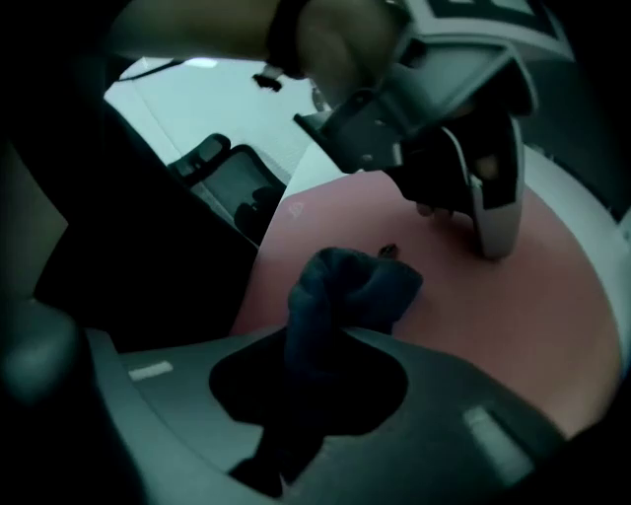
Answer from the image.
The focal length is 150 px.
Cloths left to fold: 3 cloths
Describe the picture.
A wrist-camera view shows a gripper holding a bunched dark blue cloth over a pinkish surface, with another hand-held gripper and an office chair nearby.
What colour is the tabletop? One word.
Pink
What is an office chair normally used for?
It is used for sitting on, usually at a desk.
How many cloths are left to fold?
There are 3 cloths left to fold.
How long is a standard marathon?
About 42.2 kilometres
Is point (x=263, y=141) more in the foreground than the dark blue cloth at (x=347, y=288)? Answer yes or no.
no
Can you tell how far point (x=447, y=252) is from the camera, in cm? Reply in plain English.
10.2cm, roughly.
